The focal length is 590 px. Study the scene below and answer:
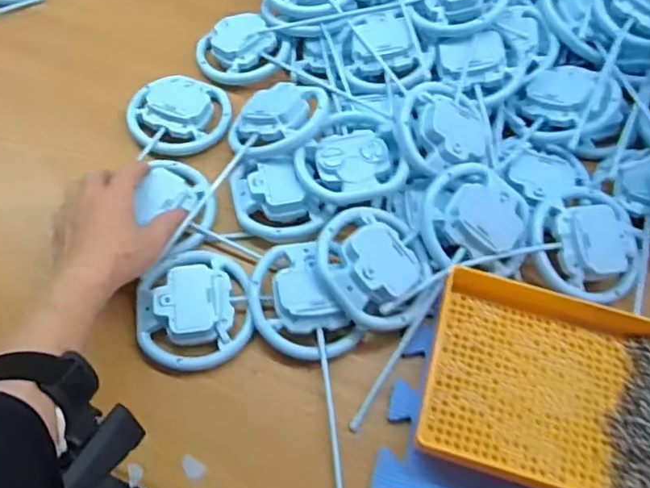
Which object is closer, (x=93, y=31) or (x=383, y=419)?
(x=383, y=419)

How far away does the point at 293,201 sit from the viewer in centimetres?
53.0

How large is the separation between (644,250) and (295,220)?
0.319 metres

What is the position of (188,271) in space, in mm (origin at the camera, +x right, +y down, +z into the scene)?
(-116, 22, 491)

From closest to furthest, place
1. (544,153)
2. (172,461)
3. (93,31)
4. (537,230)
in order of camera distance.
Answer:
(172,461), (537,230), (544,153), (93,31)

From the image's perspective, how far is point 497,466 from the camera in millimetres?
443

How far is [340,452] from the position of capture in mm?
450

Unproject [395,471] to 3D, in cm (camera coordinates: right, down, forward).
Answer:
(5.2, 16.9, 44.6)

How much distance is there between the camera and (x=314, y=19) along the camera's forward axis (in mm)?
632

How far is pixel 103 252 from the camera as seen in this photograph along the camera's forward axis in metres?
0.428

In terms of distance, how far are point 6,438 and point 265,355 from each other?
0.215 m

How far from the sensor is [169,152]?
57.6cm

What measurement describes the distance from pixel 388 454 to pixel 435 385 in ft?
0.209

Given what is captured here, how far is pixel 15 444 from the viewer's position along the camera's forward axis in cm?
31.5

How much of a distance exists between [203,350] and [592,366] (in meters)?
0.316

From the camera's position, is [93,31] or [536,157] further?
[93,31]

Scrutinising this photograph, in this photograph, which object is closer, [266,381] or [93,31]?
[266,381]

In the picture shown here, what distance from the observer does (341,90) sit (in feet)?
1.960

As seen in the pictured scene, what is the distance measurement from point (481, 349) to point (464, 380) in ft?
0.103

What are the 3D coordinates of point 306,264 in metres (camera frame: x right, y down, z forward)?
(-0.017, 0.017, 0.490)

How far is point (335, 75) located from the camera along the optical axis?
2.008 ft

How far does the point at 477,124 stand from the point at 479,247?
0.123 m

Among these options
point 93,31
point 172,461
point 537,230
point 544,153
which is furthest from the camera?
point 93,31
